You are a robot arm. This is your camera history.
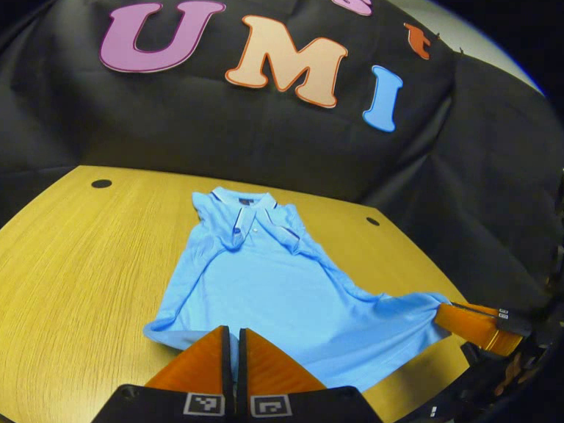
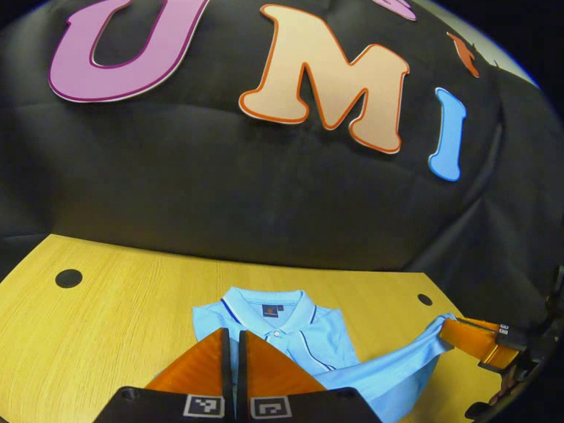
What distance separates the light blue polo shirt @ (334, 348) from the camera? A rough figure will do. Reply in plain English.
The light blue polo shirt @ (334, 348) has a depth from the camera of 30 centimeters.

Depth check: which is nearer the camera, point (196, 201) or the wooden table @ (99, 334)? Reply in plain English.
Of the two, point (196, 201) and the wooden table @ (99, 334), the one nearest the camera is the wooden table @ (99, 334).

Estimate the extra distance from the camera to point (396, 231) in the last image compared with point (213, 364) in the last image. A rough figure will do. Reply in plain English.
The range offset of point (396, 231) in the last image beyond point (213, 364) in the last image is 46 centimeters.

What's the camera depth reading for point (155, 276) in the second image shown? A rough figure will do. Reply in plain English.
The distance between the camera and point (155, 276) in the second image shown comes out to 36 centimeters.

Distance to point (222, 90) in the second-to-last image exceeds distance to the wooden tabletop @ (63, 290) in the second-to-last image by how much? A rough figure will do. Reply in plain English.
Measured from the camera, point (222, 90) in the second-to-last image sits behind the wooden tabletop @ (63, 290) in the second-to-last image by 35 centimeters.

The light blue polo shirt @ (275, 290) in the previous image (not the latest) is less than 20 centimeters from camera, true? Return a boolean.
False

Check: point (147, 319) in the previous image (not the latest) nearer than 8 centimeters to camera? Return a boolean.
False

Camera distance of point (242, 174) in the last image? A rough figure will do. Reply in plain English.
Point (242, 174) in the last image has a depth from the camera of 39 centimeters.

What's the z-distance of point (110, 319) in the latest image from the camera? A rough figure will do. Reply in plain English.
In camera coordinates, point (110, 319) in the latest image has a depth of 24 centimeters.

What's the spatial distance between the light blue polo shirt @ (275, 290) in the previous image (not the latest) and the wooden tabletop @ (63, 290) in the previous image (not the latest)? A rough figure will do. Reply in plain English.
Measured in 3D, the distance from the light blue polo shirt @ (275, 290) in the previous image (not the latest) to the wooden tabletop @ (63, 290) in the previous image (not the latest) is 30 centimeters.

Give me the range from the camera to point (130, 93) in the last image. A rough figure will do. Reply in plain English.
Point (130, 93) in the last image is at a depth of 26 centimeters.

